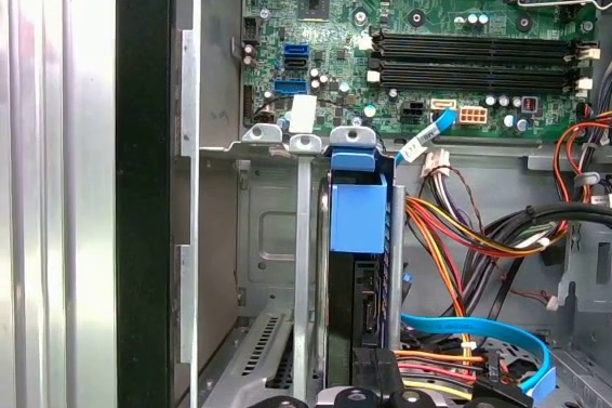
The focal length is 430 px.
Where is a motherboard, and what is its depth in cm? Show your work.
Pixel: (400, 29)
Edges: (243, 30), (594, 40)
Size in the image = √((594 − 243)² + (40 − 30)²) = 351 px
Real size ≈ 24.4 cm
Distance from the camera = focal length × real size ÷ size in the image = 430 × 24.4 ÷ 351 = 29.9 cm
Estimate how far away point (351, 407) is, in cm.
10.7
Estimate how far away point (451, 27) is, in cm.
29.8
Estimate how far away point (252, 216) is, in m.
0.322
